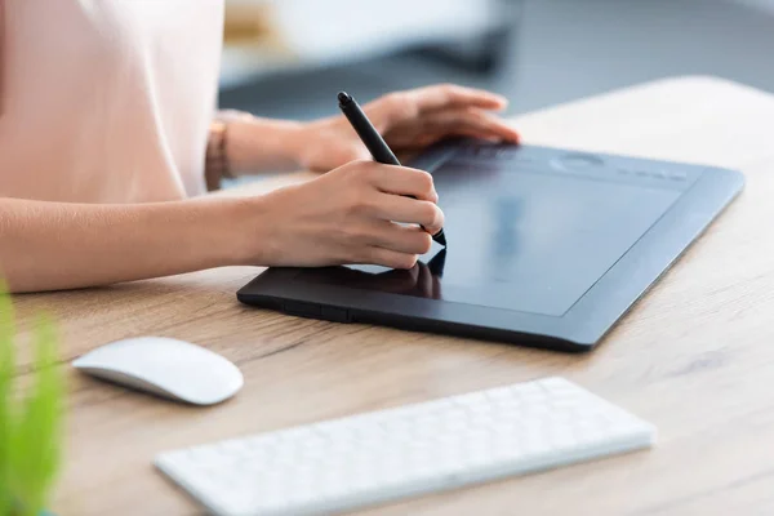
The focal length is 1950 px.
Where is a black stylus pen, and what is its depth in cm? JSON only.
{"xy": [373, 141], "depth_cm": 133.3}
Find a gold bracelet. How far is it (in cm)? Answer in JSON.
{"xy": [217, 156], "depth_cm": 173.3}
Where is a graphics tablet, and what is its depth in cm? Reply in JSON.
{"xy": [524, 245], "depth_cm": 135.8}
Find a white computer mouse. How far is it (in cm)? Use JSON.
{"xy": [165, 369], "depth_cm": 117.4}
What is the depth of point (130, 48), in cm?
152.0
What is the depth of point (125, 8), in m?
1.51
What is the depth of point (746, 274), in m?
1.35
